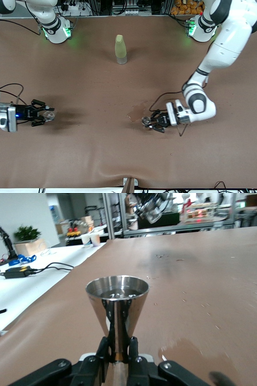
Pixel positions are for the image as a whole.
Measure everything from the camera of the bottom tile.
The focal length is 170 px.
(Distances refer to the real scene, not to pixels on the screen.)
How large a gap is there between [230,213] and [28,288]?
1996mm

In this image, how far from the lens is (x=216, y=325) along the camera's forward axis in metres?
0.316

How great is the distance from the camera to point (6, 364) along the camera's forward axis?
28.8 cm

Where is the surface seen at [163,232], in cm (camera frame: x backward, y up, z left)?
(-186.3, 63.5, -38.4)

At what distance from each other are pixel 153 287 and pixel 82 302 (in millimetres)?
209

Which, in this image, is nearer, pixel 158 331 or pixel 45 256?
pixel 158 331

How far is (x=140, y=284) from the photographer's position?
0.132m

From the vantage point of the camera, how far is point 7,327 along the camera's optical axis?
0.387 m

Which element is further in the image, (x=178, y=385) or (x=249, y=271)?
(x=249, y=271)

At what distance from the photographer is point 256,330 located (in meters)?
0.292

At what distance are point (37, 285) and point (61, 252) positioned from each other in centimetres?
65.3

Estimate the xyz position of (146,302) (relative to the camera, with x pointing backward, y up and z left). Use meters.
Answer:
(-0.425, -0.033, -0.045)

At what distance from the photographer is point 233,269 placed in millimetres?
546

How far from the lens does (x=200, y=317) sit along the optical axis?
0.345 m

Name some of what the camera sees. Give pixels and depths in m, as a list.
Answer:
- shiny steel cone-shaped cup (116,305): 0.106 m

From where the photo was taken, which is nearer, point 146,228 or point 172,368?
point 172,368

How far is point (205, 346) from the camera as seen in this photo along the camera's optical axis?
27.4cm

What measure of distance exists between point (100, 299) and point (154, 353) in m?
0.202
